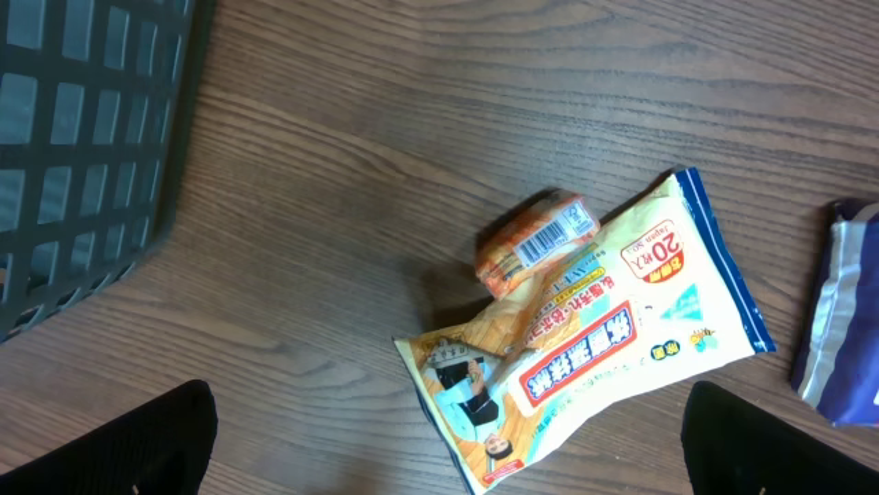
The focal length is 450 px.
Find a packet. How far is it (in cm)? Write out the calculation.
Position in the image: (629, 316)
Edges: (425, 408), (729, 259)
Size in the image = √((729 − 425)² + (408 − 259)²) = 339 px
Real size ≈ 21.7 cm
Depth = focal length × real size / size in the image = 450 × 21.7 / 339 = 28.8 cm
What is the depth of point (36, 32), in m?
0.161
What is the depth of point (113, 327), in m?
0.342
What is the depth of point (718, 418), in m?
0.077
